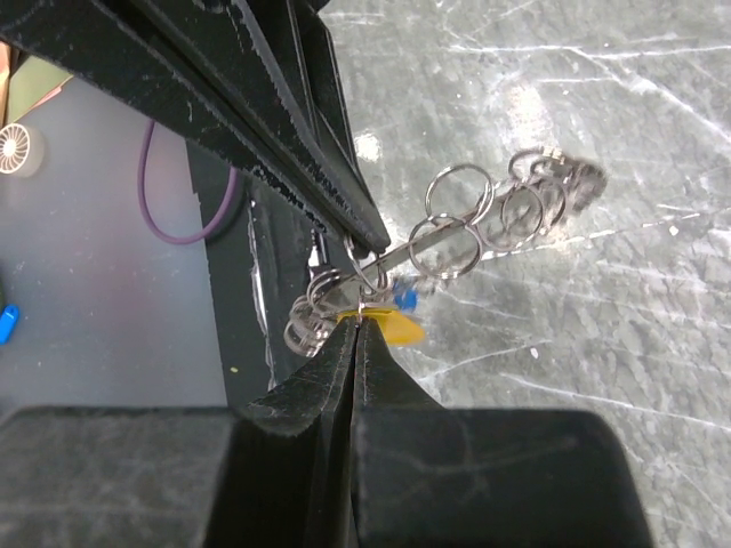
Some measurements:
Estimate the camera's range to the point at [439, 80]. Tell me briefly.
Roughly 410 millimetres.
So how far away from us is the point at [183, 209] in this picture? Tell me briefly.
Around 469 millimetres.
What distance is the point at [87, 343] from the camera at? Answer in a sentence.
That's 489 millimetres.
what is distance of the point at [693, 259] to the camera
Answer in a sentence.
It's 339 millimetres away.
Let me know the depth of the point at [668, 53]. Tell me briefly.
About 358 millimetres.
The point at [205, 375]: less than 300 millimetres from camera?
no
